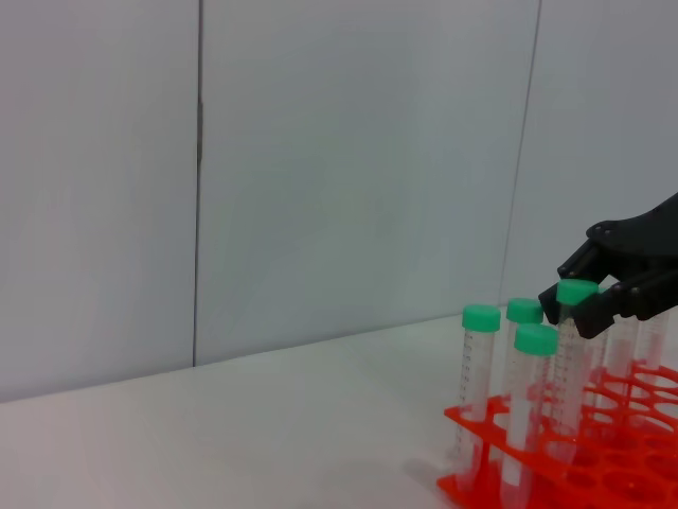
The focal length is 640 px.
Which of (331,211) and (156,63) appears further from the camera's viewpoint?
(331,211)

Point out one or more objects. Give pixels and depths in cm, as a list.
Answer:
- tube (577, 293): 34.6 cm
- rack (593, 472): 33.0 cm

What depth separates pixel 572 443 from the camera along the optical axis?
0.354 metres

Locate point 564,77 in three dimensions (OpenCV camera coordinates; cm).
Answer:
(26.5, -20.5, 74.2)

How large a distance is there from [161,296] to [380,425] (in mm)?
204

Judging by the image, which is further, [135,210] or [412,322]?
[412,322]

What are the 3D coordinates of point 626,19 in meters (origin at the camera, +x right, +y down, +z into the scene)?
(0.353, -0.285, 0.781)

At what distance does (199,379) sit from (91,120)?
0.213 m

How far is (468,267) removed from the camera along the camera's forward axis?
2.392ft

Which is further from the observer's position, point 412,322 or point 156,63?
point 412,322

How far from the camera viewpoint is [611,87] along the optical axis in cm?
79.5

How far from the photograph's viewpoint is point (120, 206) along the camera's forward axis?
0.490 metres

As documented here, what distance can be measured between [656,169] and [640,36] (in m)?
0.186

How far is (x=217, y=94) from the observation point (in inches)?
20.15

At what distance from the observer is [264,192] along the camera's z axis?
556mm

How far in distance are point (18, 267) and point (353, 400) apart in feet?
0.862

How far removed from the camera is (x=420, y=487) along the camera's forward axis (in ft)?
1.296

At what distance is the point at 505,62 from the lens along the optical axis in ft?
2.245
